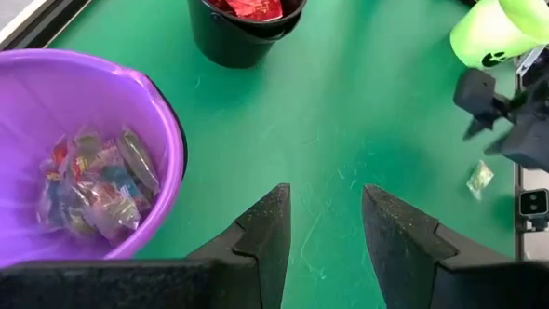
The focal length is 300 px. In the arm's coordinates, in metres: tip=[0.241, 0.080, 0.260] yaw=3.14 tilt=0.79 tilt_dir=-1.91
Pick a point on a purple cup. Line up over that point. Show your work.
Purple cup: at (67, 90)
Where the gripper would land: (235, 245)
Gap right in the picture: about -0.159 m
Gap up in the picture: about 0.109 m
Picture right, in the arm's axes = (cos(yaw), sin(yaw)) = (cos(3.14), sin(3.14)) = (-1.000, 0.002)
Picture up, in the arm's axes = (-sin(yaw), cos(yaw)) = (-0.002, -1.000)
Move = gap right * picture right + gap up * picture up = -0.159 * (-1.000, 0.002) + 0.109 * (-0.002, -1.000) = (0.159, -0.109) m
New position = tip + move = (0.241, 0.080) + (0.159, -0.109) = (0.400, -0.029) m
Length of the move = sqrt(0.159^2 + (-0.109)^2) = 0.193 m
Lined up before the move (within 0.02 m)? 0.193 >= 0.02, so no
